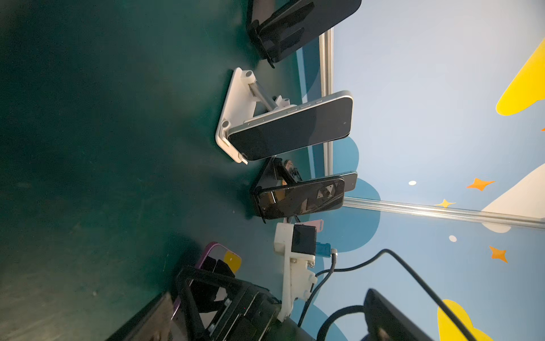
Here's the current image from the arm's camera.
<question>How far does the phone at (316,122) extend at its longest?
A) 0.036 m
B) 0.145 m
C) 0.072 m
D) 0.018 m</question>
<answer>B</answer>
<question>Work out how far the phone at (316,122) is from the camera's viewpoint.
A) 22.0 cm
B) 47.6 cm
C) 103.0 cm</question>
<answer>A</answer>
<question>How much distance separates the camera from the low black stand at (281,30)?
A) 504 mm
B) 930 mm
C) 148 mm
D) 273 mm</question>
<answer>D</answer>
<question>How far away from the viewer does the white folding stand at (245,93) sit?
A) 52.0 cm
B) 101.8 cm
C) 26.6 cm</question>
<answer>C</answer>
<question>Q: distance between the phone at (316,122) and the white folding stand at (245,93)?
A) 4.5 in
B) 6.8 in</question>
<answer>A</answer>
